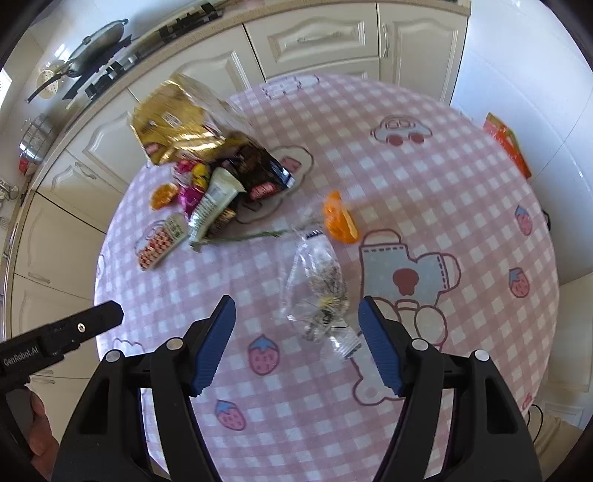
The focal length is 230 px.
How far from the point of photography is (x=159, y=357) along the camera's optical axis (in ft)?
0.203

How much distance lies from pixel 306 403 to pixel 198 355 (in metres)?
0.114

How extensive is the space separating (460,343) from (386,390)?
6.8 centimetres

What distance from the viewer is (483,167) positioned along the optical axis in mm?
172

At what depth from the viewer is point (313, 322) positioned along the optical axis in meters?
0.163

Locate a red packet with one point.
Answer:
(508, 145)

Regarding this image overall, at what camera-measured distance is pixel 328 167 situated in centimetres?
20.8

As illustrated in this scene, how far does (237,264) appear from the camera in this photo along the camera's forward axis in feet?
0.632

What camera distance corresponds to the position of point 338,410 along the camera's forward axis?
0.132 meters

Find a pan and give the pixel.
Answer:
[96, 41]

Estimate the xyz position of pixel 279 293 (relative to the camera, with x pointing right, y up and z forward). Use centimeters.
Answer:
(-1.3, -4.1, 17.6)

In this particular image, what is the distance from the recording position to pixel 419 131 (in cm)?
20.2

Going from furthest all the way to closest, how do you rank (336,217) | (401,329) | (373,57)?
(373,57), (336,217), (401,329)

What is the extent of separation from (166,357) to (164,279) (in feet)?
0.550

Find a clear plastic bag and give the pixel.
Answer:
(319, 286)

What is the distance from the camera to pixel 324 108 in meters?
0.240

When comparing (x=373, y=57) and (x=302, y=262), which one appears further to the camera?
(x=373, y=57)

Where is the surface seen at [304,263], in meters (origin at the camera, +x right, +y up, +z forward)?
(0.006, -0.018, 0.177)

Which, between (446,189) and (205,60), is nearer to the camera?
(446,189)

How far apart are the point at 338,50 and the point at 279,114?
1.825ft
